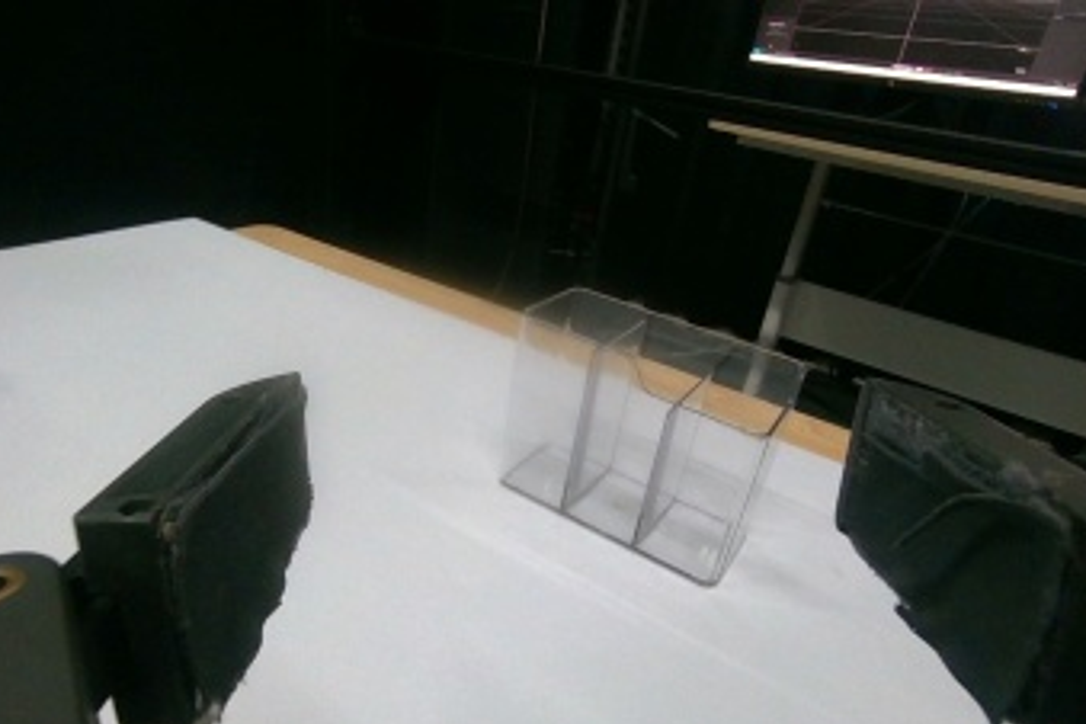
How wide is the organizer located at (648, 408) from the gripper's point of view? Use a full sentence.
For the organizer located at (648, 408), the width is 13 cm.
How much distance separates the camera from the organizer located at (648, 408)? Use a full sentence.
Relative to the camera, the organizer located at (648, 408) sits at a depth of 31 cm.
